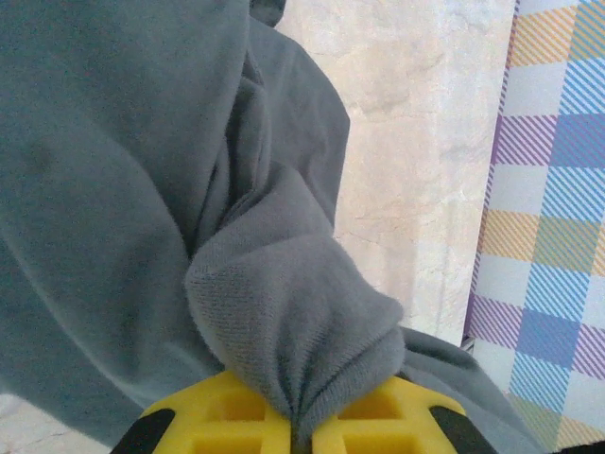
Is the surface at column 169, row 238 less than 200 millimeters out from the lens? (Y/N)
Y

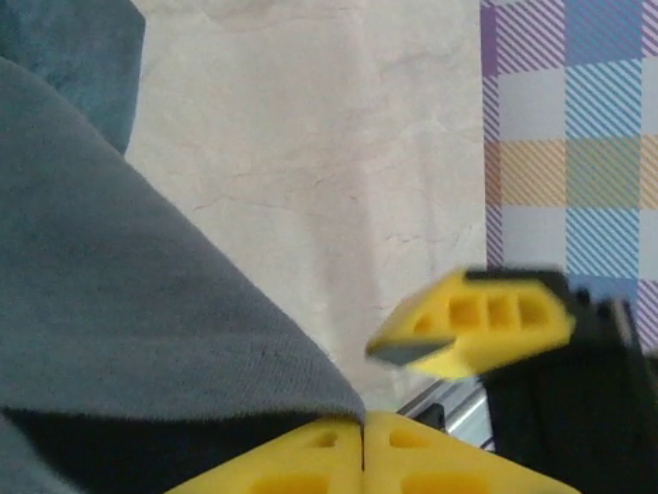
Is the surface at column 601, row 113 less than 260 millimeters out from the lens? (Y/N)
N

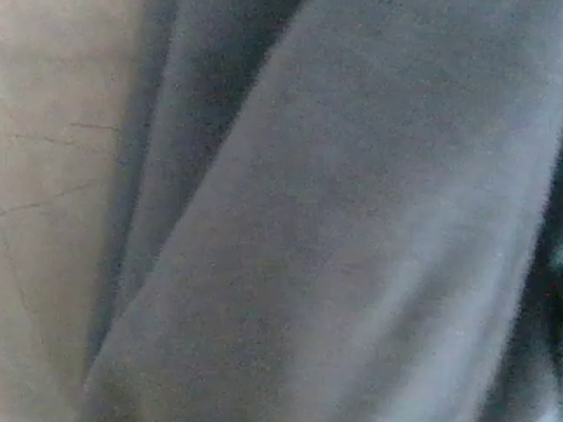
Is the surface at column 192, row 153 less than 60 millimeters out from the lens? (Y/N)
N

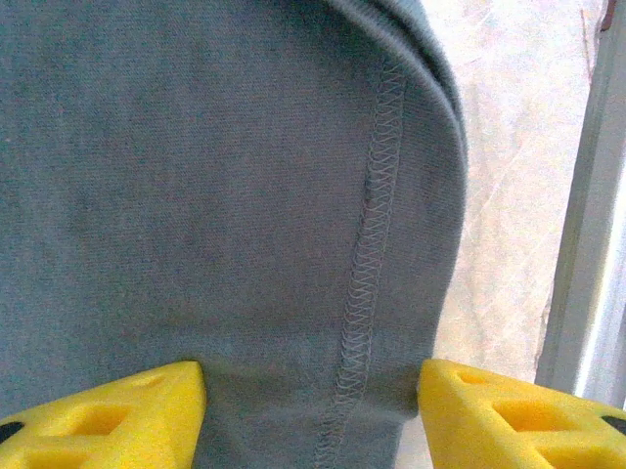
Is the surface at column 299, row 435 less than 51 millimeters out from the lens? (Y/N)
N

